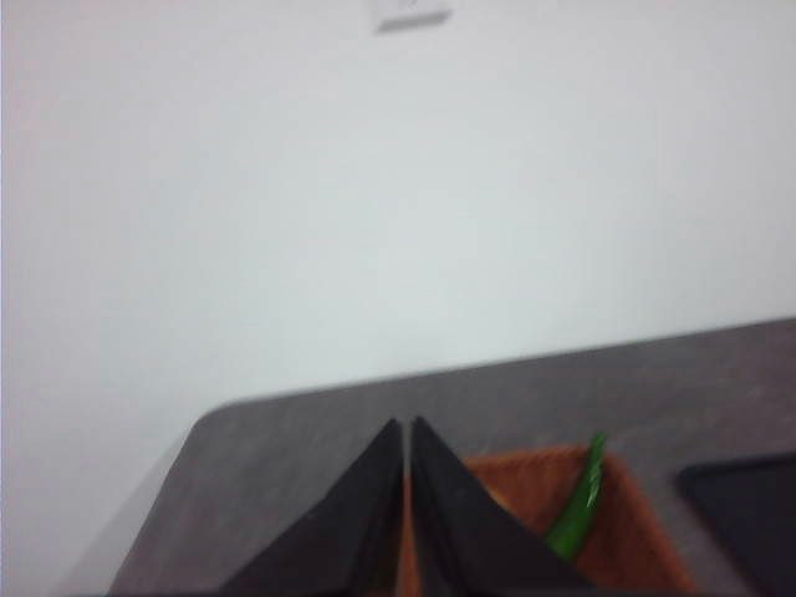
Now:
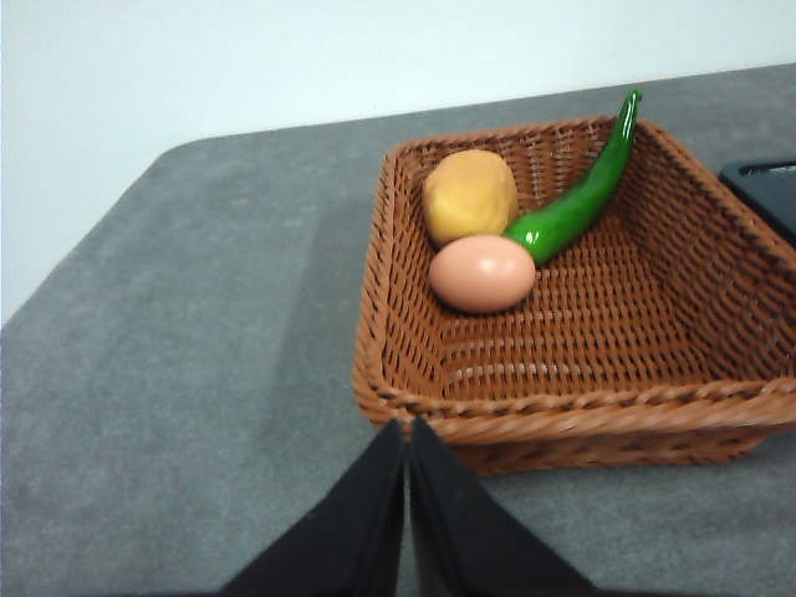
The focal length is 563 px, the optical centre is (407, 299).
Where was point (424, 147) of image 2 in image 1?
hidden
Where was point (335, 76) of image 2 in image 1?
[349, 351]
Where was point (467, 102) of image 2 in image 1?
[461, 366]
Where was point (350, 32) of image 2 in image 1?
[363, 320]
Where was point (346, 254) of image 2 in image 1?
hidden
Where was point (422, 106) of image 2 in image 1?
[423, 370]
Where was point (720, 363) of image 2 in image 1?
out of view
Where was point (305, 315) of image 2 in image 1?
out of view
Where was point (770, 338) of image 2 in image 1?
out of view
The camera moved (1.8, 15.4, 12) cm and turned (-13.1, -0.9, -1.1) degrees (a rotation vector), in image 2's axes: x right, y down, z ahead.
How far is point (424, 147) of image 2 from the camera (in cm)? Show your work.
In image 1: hidden, so can't triangulate
Depth by eye ≈ 42.9 cm
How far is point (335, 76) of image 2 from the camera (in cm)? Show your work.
In image 1: (349, 351)
Lens distortion: small
With the camera's turn undone = (349, 351) rotated by (13.1, 0.9, 1.1) degrees = (358, 221)
Disparity in y = 221 - 76 = 145 px
Pixels from centre = 221 - 299 = -78 px
Depth = (focal length · move down - pixels from centre · move ahead) / disparity = (563 · 15.4 - (-78) · 12) / 145 = (8670.2 - (-936)) / 145 = 9606.2 / 145 = 66.2 cm
